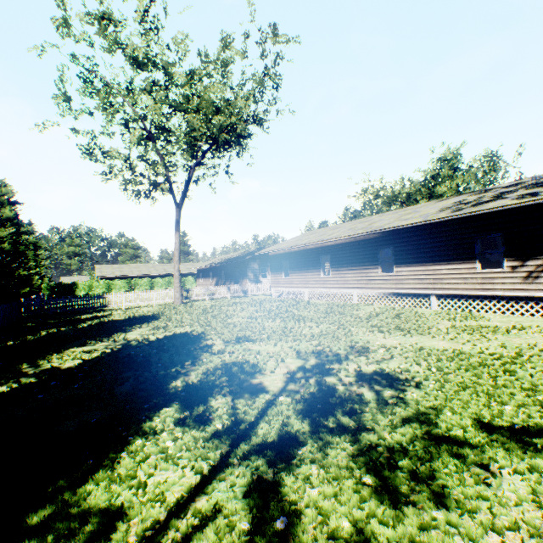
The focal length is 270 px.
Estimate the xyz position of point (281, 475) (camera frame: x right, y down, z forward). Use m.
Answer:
(0.10, 2.18, 2.90)

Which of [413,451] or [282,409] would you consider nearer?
[413,451]

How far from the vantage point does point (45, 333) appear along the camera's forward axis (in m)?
12.6

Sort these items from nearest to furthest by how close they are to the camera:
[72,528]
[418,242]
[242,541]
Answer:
[242,541] < [72,528] < [418,242]

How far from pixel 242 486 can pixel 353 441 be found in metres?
1.52

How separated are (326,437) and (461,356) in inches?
193

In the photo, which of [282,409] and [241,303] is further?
[241,303]

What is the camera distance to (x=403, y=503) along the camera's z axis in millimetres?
2467

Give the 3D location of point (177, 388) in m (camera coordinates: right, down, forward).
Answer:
(-1.87, 2.33, 5.43)

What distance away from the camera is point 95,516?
2.45 metres

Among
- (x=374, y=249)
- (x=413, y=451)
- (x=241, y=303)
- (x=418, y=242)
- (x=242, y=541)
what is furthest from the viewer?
(x=241, y=303)

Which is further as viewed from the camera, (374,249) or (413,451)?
(374,249)

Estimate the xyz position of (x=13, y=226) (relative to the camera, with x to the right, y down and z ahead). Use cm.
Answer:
(-2773, -478, 2914)

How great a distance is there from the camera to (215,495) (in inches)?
108

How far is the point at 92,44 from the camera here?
20.2m

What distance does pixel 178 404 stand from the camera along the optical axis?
4656 millimetres

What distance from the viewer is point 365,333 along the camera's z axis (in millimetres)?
9477

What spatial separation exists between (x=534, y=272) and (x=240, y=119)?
2332cm

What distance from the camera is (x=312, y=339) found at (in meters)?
9.09

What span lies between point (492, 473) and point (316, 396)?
2512mm

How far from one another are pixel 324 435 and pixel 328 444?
13 centimetres

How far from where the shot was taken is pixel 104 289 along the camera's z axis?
4425cm

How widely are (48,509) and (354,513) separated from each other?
2843mm
